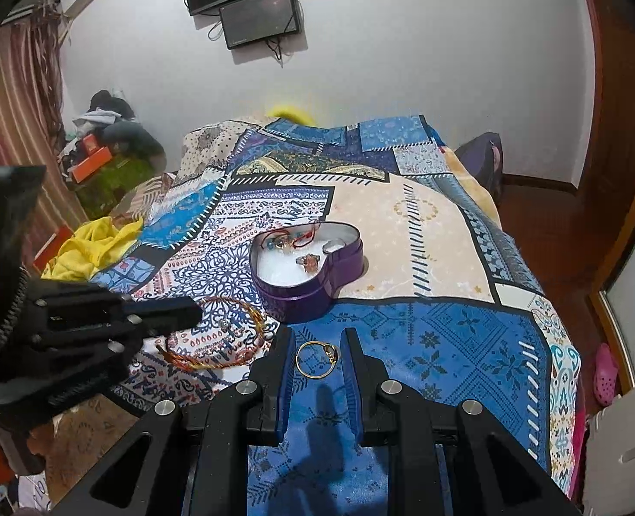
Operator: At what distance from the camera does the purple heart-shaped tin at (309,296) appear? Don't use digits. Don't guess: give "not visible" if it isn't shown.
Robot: eighteen centimetres
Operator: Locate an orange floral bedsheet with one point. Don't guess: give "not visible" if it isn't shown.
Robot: not visible
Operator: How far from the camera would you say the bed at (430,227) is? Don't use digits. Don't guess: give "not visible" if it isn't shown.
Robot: twenty-six centimetres
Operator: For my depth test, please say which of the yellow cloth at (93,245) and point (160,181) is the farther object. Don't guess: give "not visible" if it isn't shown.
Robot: point (160,181)
